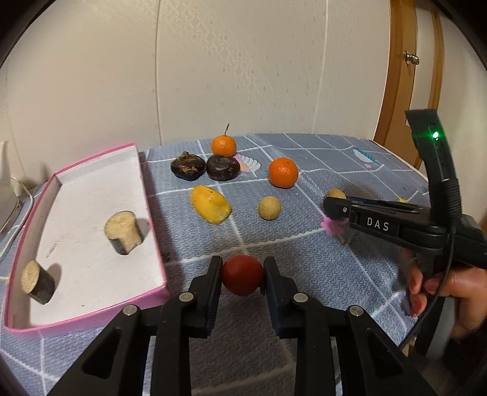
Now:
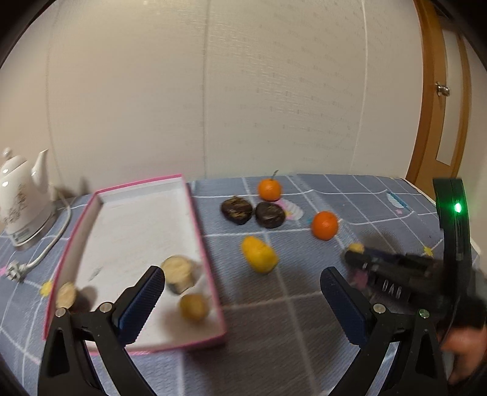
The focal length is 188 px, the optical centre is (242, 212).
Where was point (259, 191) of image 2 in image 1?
[212, 147]
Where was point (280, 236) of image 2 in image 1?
[234, 187]
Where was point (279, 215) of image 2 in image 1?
[231, 166]
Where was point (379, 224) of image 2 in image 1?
[346, 175]
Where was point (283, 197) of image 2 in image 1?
[239, 153]
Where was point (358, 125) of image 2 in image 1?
[317, 84]
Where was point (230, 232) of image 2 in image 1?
[181, 188]
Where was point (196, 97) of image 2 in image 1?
[147, 65]
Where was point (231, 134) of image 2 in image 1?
[183, 98]
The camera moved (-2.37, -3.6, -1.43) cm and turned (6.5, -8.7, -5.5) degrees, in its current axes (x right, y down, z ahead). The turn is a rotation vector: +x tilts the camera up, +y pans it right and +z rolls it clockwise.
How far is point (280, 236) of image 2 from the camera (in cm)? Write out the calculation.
Same point in image 1: (234, 187)
Lens distortion: small
Without the rotation = (234, 187) rotated by (-6.5, 8.7, 5.5) degrees = (264, 209)
Shift in y = 209 - 236 = -27 px
Pixels from centre = 209 - 212 = -3 px
Depth = (focal length * move down - pixels from centre * move ahead) / shift = (188 * (-3.6) - (-3) * (-1.43)) / (-27) = (-676.8 - 4.29) / (-27) = -681.09 / (-27) = 25.2 cm
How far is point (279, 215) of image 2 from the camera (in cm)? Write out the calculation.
Same point in image 1: (231, 166)
Lens distortion: small
Without the rotation = (231, 166) rotated by (-6.5, 8.7, 5.5) degrees = (263, 188)
Shift in y = 188 - 215 = -27 px
Pixels from centre = 188 - 212 = -24 px
Depth = (focal length * move down - pixels from centre * move ahead) / shift = (188 * (-3.6) - (-24) * (-1.43)) / (-27) = (-676.8 - 34.32) / (-27) = -711.12 / (-27) = 26.3 cm
